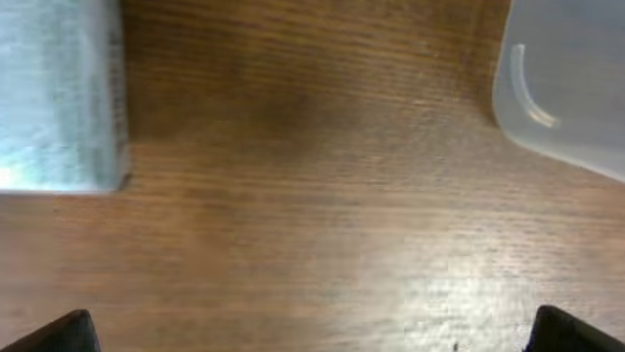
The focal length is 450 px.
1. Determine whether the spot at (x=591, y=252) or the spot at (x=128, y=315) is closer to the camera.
The spot at (x=128, y=315).
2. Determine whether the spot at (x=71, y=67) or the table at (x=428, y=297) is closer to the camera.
The spot at (x=71, y=67).
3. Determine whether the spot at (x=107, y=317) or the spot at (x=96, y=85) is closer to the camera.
The spot at (x=96, y=85).
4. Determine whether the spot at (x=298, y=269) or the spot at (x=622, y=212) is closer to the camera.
The spot at (x=298, y=269).
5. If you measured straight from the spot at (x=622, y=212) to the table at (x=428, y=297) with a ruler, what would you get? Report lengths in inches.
3.2 inches.
